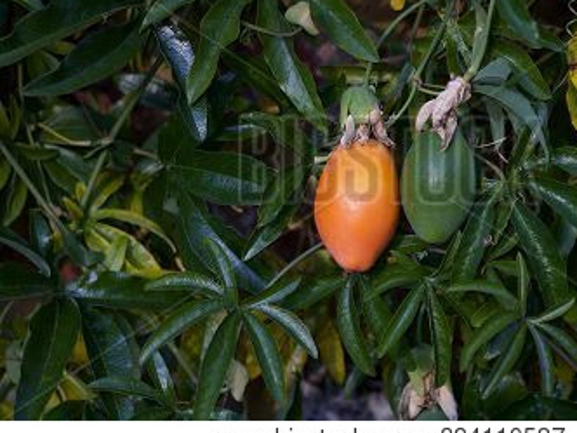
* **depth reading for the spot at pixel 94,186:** 34 inches
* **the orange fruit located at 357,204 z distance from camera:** 28 inches
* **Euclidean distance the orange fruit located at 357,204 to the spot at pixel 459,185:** 2 inches
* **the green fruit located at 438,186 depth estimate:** 28 inches
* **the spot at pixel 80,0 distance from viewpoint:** 29 inches
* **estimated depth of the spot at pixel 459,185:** 29 inches
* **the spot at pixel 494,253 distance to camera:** 30 inches
